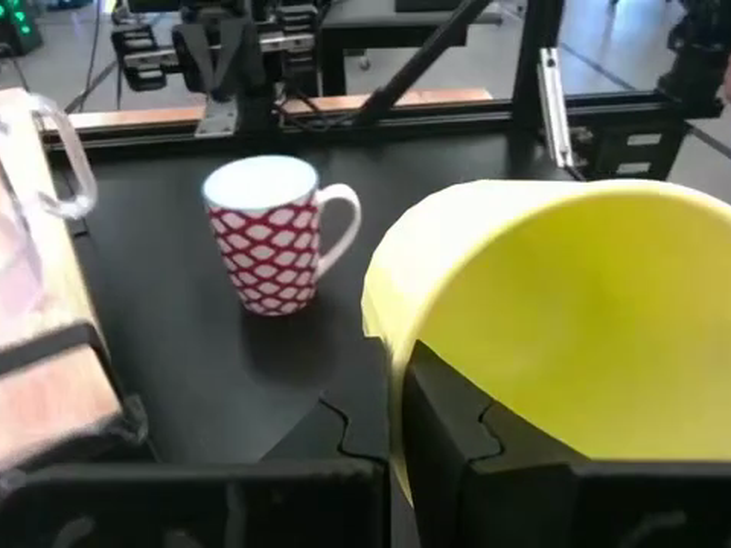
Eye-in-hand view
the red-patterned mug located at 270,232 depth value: 33.4 centimeters.
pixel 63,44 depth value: 383.4 centimeters.
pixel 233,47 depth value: 41.7 centimeters.
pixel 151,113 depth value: 70.8 centimeters.
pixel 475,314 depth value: 16.6 centimeters.
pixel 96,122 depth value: 68.0 centimeters.
